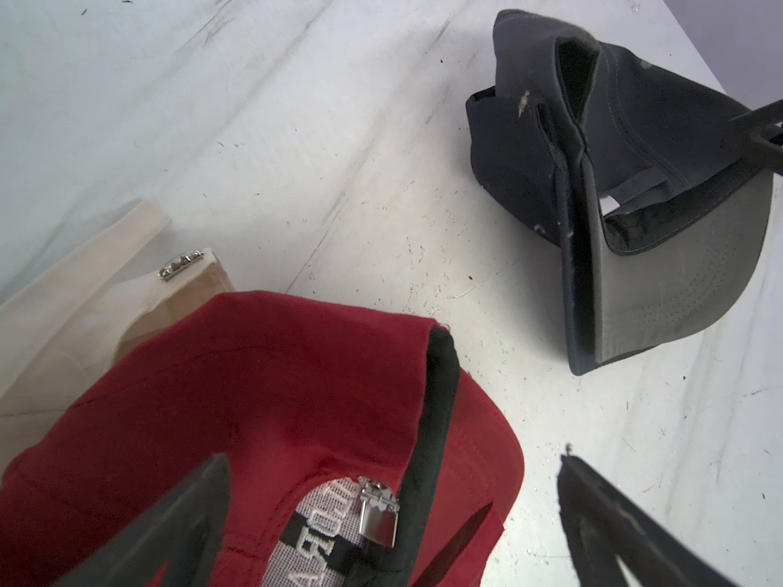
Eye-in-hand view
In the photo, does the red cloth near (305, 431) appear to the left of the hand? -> Yep.
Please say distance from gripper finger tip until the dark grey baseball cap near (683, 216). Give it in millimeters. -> Around 246 mm, I'd say.
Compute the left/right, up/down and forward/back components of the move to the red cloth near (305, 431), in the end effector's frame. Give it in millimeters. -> Using the gripper's own axes, the move from the fingertips to the red cloth near (305, 431) is 42 mm to the left, 33 mm down and 44 mm forward.
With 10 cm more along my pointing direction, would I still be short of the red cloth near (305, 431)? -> Nope.
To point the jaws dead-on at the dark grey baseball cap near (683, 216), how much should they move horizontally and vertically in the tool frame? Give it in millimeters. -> It's 191 mm to the right and 30 mm up in the gripper's frame.
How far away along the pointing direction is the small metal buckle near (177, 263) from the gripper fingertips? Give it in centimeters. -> Roughly 8.5 cm.
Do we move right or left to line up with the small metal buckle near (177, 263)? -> Confirmed: left.
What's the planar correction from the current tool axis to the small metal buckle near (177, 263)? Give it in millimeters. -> The alignment correction needed for the small metal buckle near (177, 263) in the tool frame is 105 mm to the left and 27 mm up.
